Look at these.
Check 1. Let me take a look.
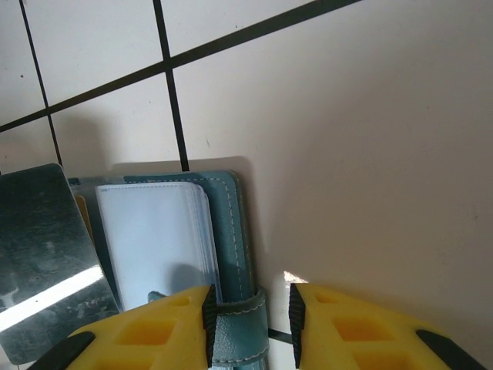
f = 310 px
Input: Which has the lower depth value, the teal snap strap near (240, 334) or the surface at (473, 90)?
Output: the surface at (473, 90)
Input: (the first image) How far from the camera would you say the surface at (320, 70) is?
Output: 0.080 m
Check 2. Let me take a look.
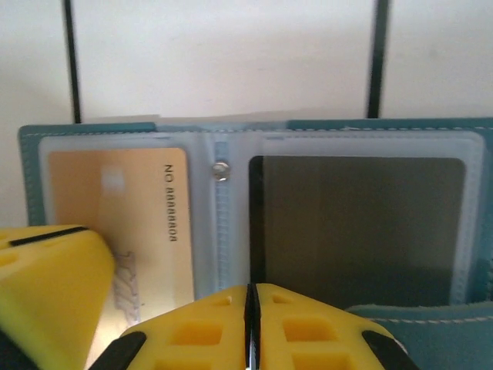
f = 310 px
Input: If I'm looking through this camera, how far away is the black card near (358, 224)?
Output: 0.087 m
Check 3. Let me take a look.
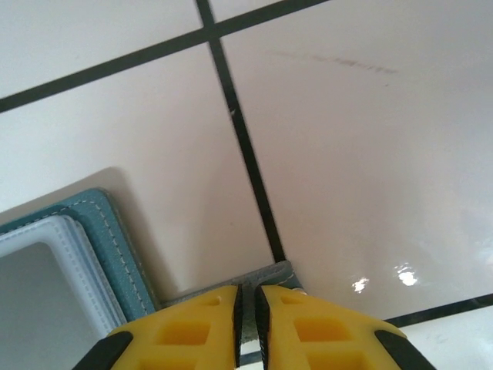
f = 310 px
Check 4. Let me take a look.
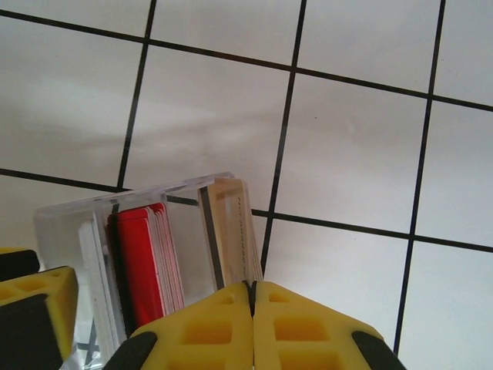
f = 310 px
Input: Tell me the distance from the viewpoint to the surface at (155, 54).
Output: 0.200 m
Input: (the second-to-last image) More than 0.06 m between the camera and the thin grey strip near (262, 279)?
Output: yes
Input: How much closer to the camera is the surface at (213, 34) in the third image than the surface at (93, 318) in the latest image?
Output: 0.106 m
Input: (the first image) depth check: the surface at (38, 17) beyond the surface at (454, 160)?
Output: yes
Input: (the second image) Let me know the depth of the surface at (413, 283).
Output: 0.085 m
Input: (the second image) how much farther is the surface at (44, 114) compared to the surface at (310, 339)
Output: 0.042 m
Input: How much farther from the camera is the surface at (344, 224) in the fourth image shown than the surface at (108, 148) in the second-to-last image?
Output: 0.115 m
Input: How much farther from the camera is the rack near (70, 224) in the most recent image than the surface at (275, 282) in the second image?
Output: 0.094 m
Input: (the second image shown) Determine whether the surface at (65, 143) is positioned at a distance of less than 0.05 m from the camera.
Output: no
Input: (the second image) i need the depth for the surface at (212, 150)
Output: 0.098 m
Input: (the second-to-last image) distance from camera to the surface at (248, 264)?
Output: 0.095 m
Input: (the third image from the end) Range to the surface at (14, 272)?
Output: 0.068 m
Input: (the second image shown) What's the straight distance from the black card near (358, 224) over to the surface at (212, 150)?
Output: 0.050 m
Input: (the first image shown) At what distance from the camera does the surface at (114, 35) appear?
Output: 0.123 m
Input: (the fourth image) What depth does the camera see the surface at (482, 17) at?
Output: 0.220 m
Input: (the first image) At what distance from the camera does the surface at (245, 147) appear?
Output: 0.099 m
